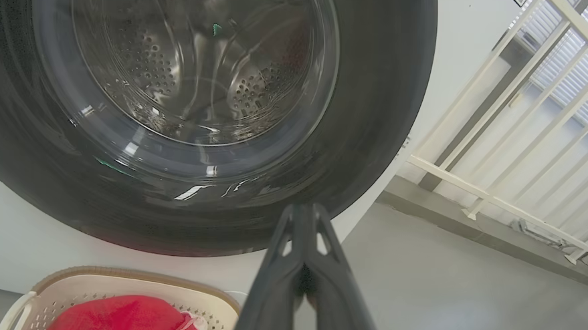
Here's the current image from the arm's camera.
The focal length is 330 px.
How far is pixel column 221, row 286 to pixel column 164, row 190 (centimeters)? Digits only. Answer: 17.7
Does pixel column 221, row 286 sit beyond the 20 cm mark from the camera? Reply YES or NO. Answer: YES
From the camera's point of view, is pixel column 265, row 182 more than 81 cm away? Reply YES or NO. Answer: NO
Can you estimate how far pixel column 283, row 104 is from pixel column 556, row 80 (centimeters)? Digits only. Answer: 155.1
